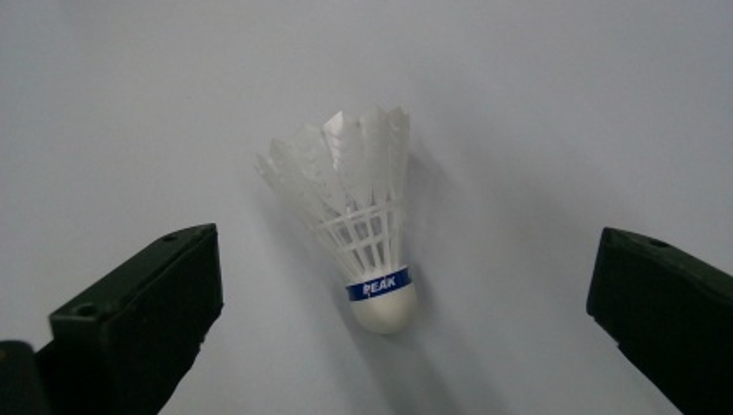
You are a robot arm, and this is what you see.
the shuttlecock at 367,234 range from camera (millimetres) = 134
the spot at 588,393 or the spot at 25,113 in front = spot at 588,393
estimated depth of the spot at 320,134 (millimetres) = 124
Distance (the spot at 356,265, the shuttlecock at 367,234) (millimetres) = 12
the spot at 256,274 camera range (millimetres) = 164
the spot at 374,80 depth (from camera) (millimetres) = 197
